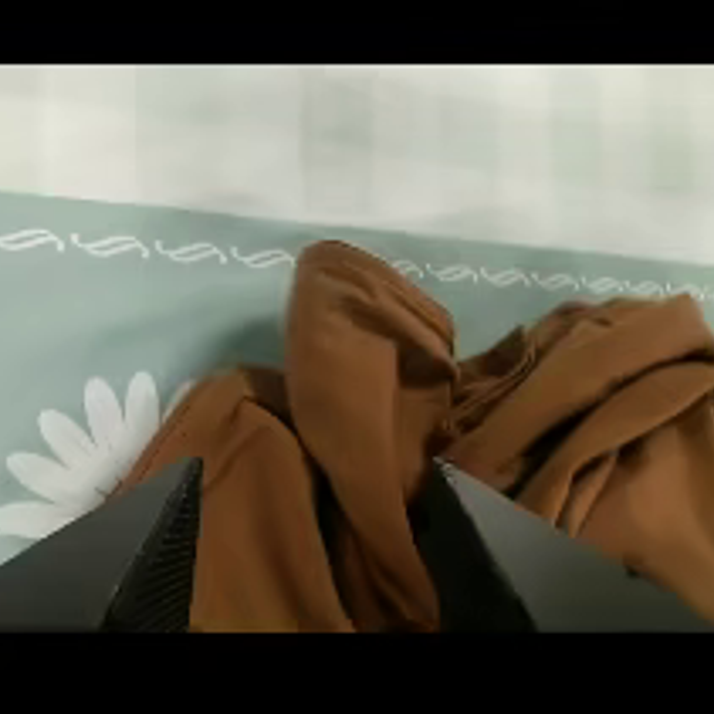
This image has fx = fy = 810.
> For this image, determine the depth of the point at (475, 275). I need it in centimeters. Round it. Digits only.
42
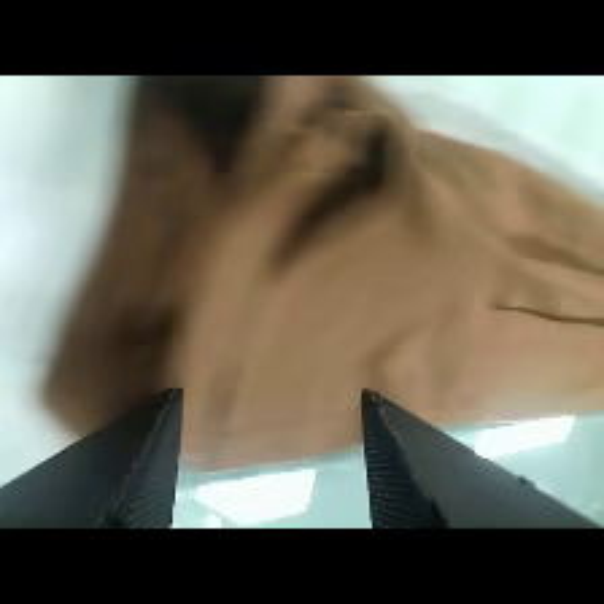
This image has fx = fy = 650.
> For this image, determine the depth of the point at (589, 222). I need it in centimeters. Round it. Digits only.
49
